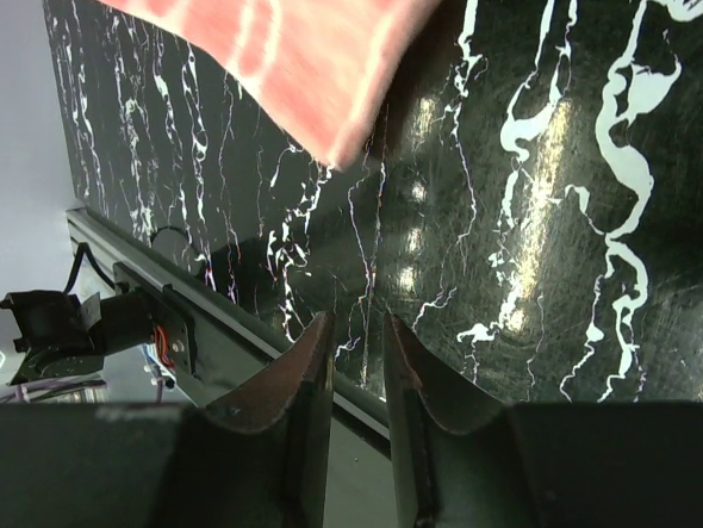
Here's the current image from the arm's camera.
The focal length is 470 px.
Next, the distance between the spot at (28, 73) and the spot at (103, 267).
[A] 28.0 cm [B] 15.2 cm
[A]
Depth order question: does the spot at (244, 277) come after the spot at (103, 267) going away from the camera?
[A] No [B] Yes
[A]
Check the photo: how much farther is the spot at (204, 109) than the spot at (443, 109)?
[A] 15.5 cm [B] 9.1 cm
[A]
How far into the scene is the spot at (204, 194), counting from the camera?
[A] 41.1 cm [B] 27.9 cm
[A]
